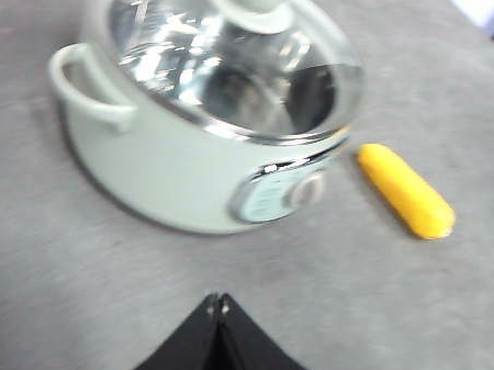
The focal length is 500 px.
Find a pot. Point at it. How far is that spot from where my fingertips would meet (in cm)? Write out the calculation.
Where the fingertips would meet: pixel (217, 311), depth ≈ 13.3 cm
Pot: pixel (178, 156), depth ≈ 36.1 cm
Ahead = object depth - fingertip depth = 36.1 - 13.3 = 22.8 cm
Right of the fingertips ≈ -2.8 cm
Down from the fingertips ≈ -6.6 cm
Total distance = √(ahead² + right² + down²) = √(22.8² + (-2.8)² + (-6.6)²) = 23.9 cm
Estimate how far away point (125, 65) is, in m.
0.35
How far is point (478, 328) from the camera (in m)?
0.50
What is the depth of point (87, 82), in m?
0.38
